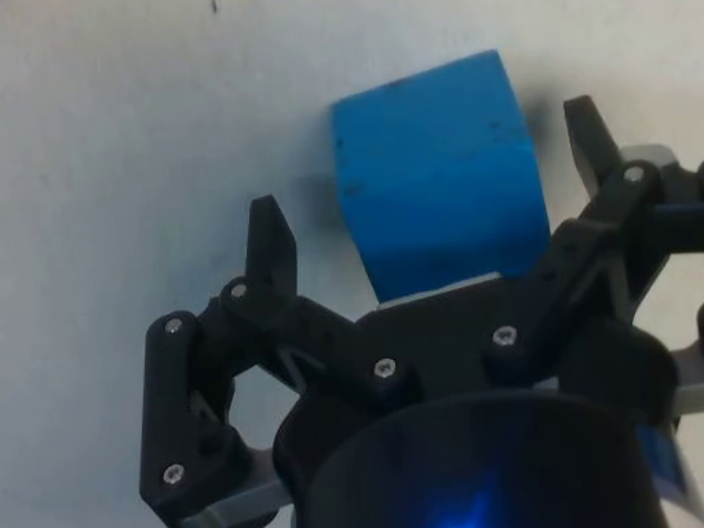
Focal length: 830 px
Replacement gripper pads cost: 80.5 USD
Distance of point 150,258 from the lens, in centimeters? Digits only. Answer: 29
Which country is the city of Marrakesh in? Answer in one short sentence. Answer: Marrakesh is in Morocco.
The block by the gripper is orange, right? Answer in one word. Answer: Blue
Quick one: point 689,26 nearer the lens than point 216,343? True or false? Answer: False.
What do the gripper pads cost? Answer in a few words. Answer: 80.5 USD
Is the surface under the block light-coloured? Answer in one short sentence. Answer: Yes, the surface is light-coloured.
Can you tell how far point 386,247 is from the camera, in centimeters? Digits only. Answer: 22
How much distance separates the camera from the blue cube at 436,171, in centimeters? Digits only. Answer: 21
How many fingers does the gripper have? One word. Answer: Two
